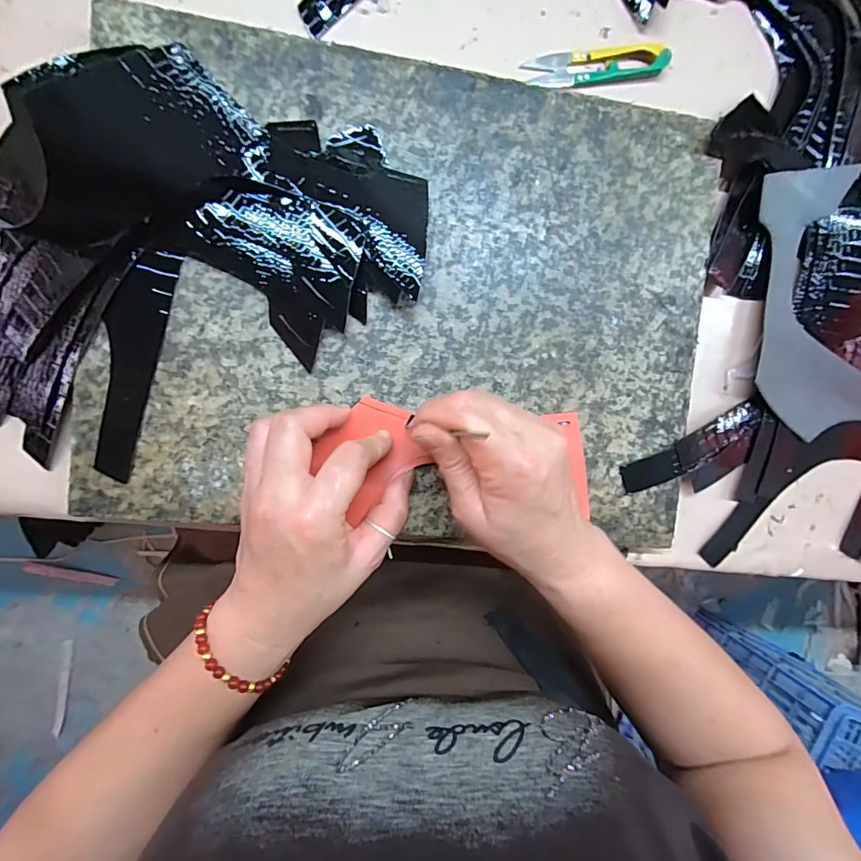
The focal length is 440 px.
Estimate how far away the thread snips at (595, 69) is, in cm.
30.8
